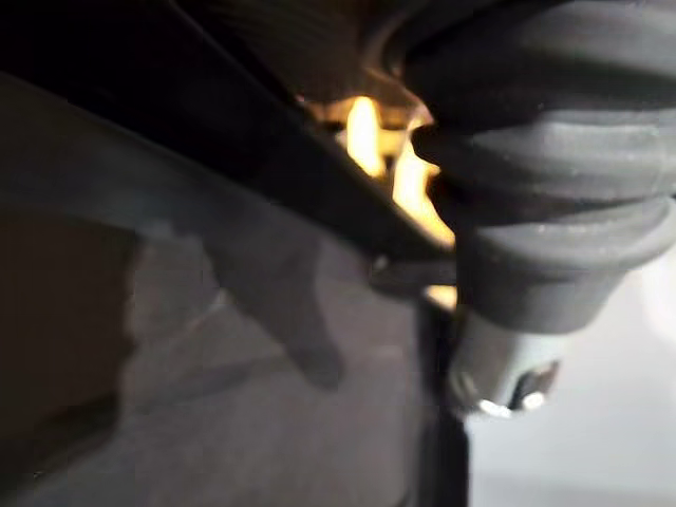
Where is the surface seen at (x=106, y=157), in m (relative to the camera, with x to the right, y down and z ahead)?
(-0.066, -0.028, 0.087)

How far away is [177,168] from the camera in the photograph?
10.1 cm

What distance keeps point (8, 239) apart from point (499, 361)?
0.134 m

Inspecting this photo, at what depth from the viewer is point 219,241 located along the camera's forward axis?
108mm

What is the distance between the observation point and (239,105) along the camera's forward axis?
0.079 metres

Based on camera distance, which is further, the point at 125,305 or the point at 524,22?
the point at 125,305

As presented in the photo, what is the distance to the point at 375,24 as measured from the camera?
5.1 centimetres

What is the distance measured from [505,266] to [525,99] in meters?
0.034

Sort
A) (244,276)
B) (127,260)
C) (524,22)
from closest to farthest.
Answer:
(524,22), (127,260), (244,276)

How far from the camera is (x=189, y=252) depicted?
0.101 metres

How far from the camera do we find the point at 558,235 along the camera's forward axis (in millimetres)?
63

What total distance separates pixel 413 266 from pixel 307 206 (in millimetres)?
69

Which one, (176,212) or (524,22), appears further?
(176,212)

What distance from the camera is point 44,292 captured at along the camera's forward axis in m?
0.075

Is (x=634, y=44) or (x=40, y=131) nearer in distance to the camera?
(x=634, y=44)

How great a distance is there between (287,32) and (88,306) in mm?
87

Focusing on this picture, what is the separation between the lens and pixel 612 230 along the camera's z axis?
2.53 inches

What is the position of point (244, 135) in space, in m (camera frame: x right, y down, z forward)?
(-0.029, -0.035, 0.090)

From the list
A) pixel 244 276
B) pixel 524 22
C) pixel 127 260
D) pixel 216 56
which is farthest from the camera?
pixel 244 276

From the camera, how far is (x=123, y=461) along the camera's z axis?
0.282 ft

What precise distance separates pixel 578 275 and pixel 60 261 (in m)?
0.120

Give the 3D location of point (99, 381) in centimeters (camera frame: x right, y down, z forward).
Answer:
(-6.4, 3.1, 8.3)
